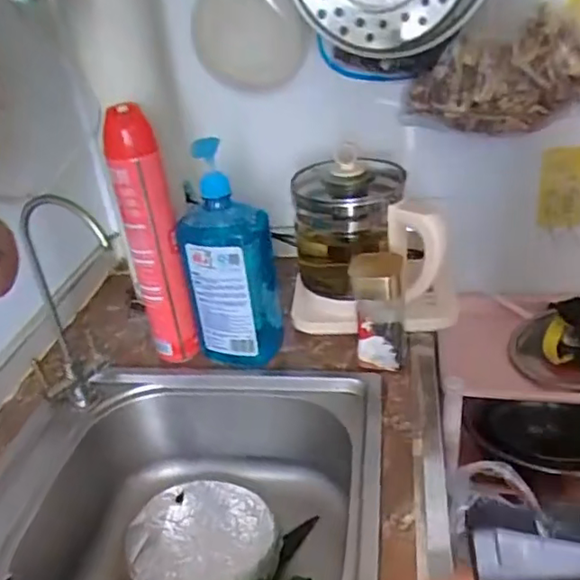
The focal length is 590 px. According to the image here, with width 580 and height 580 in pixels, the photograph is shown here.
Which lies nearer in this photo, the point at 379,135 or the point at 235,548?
the point at 235,548

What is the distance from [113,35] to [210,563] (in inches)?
26.77

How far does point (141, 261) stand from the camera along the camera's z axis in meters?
0.735

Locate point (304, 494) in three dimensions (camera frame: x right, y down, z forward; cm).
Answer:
(2.0, 27.1, 78.2)

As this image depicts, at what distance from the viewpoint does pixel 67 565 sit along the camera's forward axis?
78.0 cm

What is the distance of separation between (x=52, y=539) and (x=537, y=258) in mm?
870

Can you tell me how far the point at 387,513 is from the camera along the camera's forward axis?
22.22 inches

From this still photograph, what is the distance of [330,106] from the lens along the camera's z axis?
1087 mm

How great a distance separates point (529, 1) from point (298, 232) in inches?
14.96

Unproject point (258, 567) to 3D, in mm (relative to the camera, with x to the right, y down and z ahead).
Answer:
(-36, 312, 661)

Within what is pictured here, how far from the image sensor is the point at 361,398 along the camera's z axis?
0.726 m

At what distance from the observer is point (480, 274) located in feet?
3.406

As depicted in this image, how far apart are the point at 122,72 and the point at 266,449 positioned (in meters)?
0.557

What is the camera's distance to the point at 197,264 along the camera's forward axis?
0.721m

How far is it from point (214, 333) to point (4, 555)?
1.217ft

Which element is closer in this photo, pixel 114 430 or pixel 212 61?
pixel 114 430

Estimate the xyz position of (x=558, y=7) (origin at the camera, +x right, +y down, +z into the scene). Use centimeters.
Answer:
(31.2, -32.8, 70.1)

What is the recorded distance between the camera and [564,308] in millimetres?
890

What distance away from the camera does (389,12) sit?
77.5 cm

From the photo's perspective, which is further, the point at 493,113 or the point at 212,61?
the point at 212,61

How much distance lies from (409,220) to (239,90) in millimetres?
530

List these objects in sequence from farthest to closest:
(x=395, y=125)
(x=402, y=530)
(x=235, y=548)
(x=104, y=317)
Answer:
(x=395, y=125) > (x=104, y=317) > (x=235, y=548) > (x=402, y=530)

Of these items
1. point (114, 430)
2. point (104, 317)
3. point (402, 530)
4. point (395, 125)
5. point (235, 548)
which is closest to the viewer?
point (402, 530)
